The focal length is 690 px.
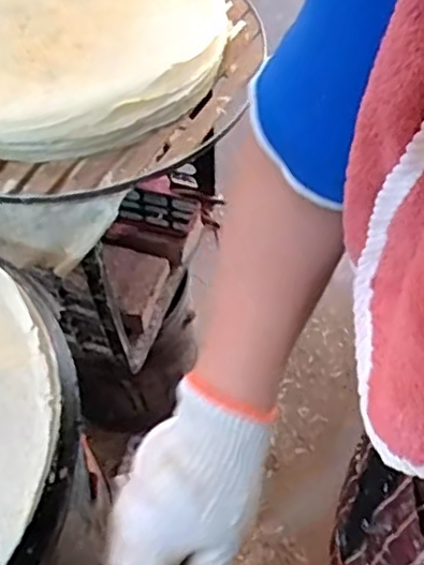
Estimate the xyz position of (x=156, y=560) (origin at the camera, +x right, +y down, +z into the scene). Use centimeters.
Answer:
(-2.9, 15.3, 39.6)

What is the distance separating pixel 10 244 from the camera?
752 mm

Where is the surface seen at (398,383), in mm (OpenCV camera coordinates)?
(68, 37, 248)

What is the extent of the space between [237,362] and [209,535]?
0.322ft

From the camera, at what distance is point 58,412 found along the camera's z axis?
1.715ft

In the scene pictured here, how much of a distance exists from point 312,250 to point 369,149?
0.427ft

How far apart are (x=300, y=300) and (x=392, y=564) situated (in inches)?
9.22

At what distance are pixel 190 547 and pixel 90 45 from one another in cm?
60.4

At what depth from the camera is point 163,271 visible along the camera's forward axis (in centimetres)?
111.3

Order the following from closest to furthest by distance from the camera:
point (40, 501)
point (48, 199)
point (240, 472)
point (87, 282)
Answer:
1. point (240, 472)
2. point (40, 501)
3. point (48, 199)
4. point (87, 282)

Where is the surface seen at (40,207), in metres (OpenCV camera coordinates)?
(-0.168, -0.075, 0.713)

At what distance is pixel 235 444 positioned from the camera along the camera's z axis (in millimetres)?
406

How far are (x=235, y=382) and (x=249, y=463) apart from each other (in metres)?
0.05

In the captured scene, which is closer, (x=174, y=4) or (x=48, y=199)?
(x=48, y=199)

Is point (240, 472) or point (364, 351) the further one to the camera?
point (240, 472)

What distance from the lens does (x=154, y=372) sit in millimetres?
1247

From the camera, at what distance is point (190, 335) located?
4.181 ft

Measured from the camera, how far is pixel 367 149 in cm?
28.0

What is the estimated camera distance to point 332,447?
1420mm

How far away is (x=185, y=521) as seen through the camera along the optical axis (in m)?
0.40

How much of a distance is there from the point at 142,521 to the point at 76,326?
2.097ft

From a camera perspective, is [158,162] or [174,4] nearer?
[158,162]

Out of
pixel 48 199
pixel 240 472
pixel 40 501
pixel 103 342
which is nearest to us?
pixel 240 472
